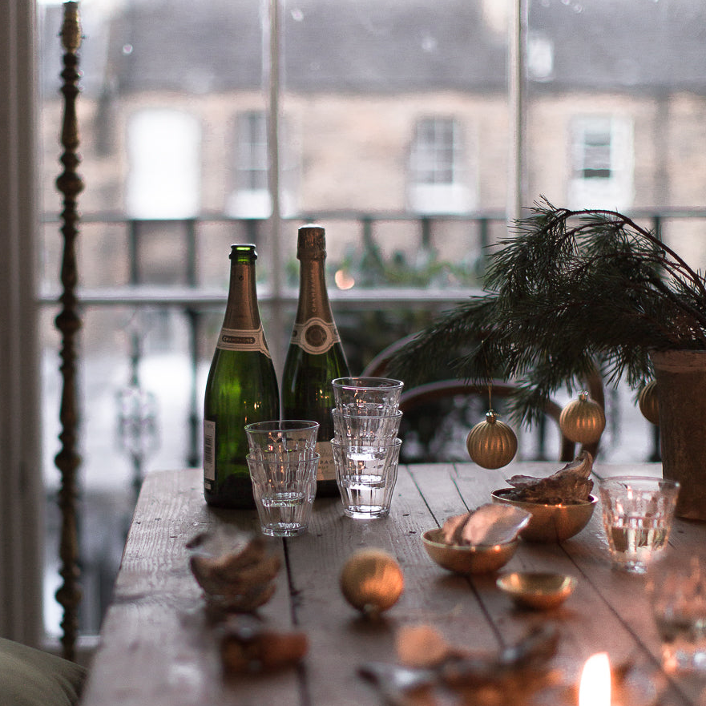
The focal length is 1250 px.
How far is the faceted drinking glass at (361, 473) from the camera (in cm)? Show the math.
Endpoints: (365, 445), (365, 519)
Actual size ≈ 8.9 cm
Size in the image = 519 - 445 = 74 px
Distance from the camera = focal length · actual size / size in the image = 1250 · 8.9 / 74 = 150.3 cm
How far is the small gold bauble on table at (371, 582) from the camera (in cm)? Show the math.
Endpoints: (372, 548), (372, 617)
Actual size ≈ 6.1 cm
Size in the image = 617 - 548 = 69 px
Distance from the camera = focal length · actual size / size in the image = 1250 · 6.1 / 69 = 110.5 cm
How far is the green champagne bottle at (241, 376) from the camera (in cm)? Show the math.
Endpoints: (241, 244), (241, 508)
Actual size ≈ 33.2 cm
Size in the image = 508 - 244 = 264 px
Distance from the camera = focal length · actual size / size in the image = 1250 · 33.2 / 264 = 157.2 cm
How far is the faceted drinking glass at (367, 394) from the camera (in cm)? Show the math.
Endpoints: (332, 384), (403, 384)
Actual size ≈ 8.6 cm
Size in the image = 403 - 332 = 71 px
Distance from the camera = focal length · actual size / size in the image = 1250 · 8.6 / 71 = 151.4 cm
